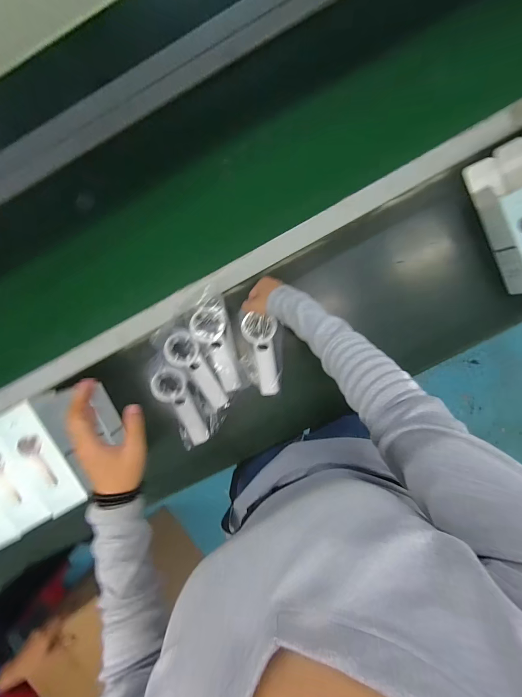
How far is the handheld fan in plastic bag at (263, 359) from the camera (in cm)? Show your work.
Edge pixels: (262, 314), (262, 396)
Physical size ~ 14.8 cm
Size in the image = 396 - 314 = 82 px
Focal length ~ 310 px
Distance from the camera = focal length * physical size / size in the image = 310 * 14.8 / 82 = 56.0 cm
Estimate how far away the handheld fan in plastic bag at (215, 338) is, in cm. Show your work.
Edge pixels: (202, 295), (231, 393)
Physical size ~ 18.6 cm
Size in the image = sqrt((231 - 202)**2 + (393 - 295)**2) = 102 px
Distance from the camera = focal length * physical size / size in the image = 310 * 18.6 / 102 = 56.5 cm
